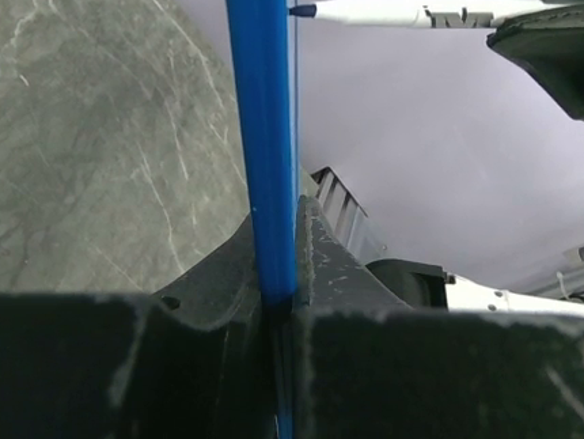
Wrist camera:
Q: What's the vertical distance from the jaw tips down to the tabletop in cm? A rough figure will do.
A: 23 centimetres
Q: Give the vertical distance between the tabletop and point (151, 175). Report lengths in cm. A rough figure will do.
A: 0 centimetres
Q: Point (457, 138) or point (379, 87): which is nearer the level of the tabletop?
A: point (379, 87)
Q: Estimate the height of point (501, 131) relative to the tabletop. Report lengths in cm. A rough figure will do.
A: 22 centimetres
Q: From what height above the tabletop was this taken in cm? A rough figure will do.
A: 31 centimetres
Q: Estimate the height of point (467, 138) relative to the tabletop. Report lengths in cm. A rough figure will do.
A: 18 centimetres
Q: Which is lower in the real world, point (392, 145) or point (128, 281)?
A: point (128, 281)
